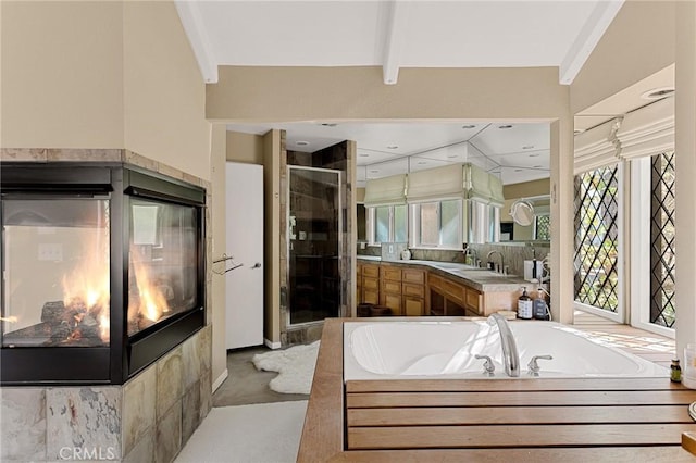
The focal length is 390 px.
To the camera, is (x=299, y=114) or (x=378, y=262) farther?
(x=378, y=262)

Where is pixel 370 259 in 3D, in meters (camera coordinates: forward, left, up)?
(5.72, -0.33, -0.40)

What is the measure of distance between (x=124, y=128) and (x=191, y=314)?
117 centimetres

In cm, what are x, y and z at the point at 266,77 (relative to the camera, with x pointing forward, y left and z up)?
(260, 54, 102)

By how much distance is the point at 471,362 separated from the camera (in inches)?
104

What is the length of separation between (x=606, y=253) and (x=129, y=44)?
3.04 metres

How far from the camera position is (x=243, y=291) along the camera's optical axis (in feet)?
12.9

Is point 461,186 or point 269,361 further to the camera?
point 461,186

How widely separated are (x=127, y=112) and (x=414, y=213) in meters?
4.18

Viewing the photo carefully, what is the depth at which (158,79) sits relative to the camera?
1.92 m

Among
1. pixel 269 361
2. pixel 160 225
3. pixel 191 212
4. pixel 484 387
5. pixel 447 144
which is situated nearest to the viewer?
pixel 484 387

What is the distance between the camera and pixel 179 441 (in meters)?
2.15

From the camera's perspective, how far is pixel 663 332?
2.41m

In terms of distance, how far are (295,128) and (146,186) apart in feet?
7.46

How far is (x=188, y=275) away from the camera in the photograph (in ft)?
7.99

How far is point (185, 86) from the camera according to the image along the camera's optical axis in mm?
2258

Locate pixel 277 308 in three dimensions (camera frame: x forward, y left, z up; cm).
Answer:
(405, 73, -79)

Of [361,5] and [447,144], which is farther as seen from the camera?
[447,144]

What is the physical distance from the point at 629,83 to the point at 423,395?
1940mm

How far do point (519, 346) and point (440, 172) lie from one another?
2.69 metres

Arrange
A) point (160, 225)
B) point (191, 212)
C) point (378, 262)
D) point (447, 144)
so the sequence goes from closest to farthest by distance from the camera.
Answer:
point (160, 225)
point (191, 212)
point (447, 144)
point (378, 262)

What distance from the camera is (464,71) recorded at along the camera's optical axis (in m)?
2.60

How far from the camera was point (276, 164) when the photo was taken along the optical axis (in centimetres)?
403
